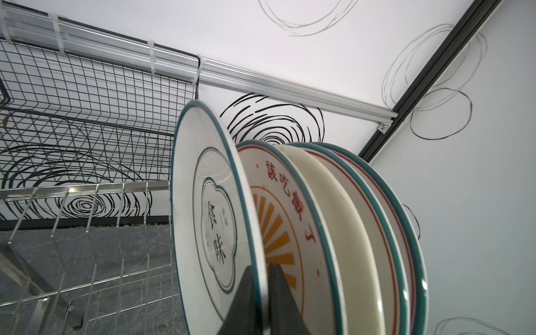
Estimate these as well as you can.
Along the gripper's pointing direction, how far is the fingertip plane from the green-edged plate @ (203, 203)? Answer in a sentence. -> It's 7 cm.
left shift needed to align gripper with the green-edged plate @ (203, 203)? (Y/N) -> Y
